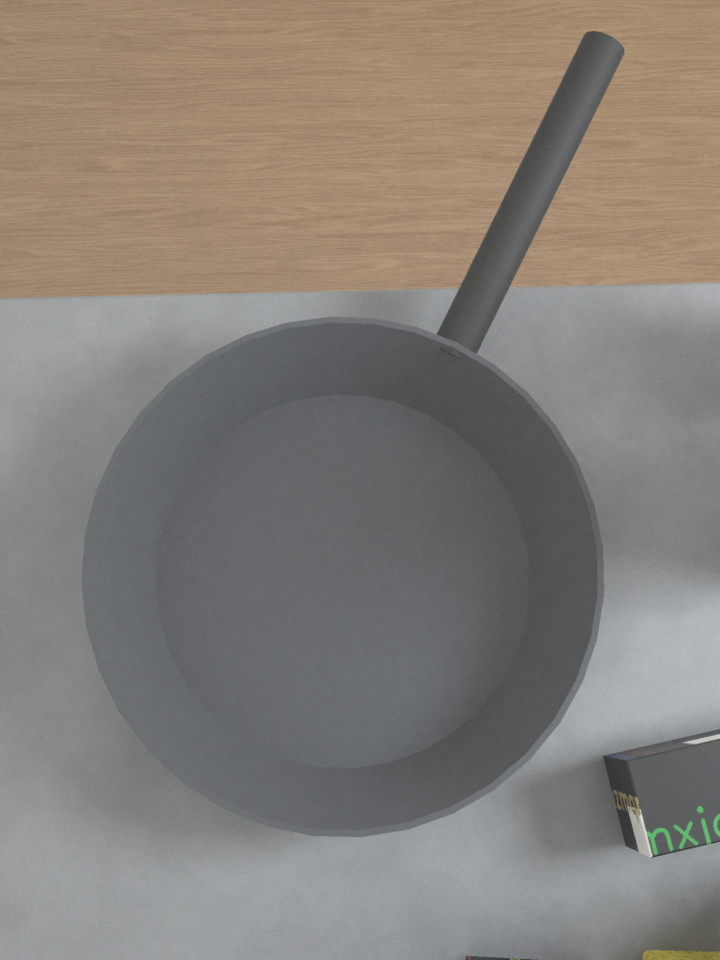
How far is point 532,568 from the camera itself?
53.4 cm

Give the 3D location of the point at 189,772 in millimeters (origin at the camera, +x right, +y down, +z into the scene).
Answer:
(-75, 129, 475)

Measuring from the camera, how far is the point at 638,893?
1.670 feet

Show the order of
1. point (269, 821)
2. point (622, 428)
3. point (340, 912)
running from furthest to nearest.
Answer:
point (622, 428) → point (340, 912) → point (269, 821)

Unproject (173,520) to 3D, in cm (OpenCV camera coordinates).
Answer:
(-9.3, 2.0, 53.5)

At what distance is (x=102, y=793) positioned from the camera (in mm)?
511

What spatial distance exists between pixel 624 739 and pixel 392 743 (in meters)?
0.114

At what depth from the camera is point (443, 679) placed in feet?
1.716

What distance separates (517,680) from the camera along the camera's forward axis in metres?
0.514

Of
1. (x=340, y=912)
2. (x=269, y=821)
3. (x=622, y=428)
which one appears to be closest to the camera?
(x=269, y=821)

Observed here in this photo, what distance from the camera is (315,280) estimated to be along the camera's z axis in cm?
157.4

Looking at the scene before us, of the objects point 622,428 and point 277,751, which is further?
point 622,428

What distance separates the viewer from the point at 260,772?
1.629 ft

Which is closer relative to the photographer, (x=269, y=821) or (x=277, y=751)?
(x=269, y=821)

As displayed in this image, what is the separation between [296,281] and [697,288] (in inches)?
41.50

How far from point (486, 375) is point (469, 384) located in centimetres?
1.2

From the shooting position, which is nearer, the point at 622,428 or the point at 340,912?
the point at 340,912

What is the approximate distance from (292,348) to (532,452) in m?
0.127

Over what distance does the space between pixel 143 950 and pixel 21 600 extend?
17.5 centimetres

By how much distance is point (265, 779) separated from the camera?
19.42 inches

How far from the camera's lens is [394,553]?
0.535 metres

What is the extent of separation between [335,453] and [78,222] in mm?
1172

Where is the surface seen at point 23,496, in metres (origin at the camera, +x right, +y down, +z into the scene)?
(-0.169, 0.008, 0.540)
